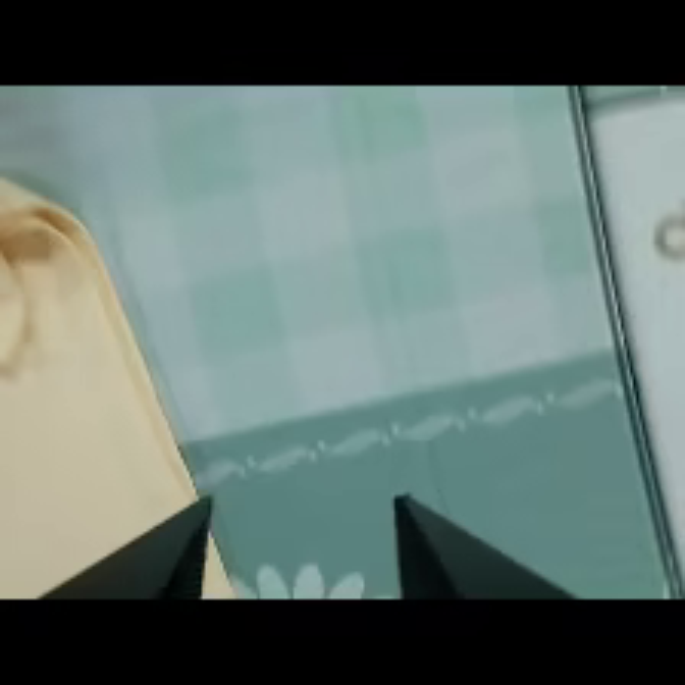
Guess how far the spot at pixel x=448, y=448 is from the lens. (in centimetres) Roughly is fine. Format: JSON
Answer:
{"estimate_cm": 34}
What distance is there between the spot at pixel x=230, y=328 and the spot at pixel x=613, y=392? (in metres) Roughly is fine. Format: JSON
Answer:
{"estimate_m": 0.18}
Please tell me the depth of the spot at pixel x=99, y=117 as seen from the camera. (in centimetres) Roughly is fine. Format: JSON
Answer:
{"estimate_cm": 34}
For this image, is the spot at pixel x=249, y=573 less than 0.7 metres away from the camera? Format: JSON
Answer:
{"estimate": true}
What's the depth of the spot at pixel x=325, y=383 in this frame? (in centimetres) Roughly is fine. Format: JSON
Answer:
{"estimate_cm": 34}
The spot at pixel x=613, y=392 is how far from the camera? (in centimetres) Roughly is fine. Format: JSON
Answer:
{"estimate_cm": 32}
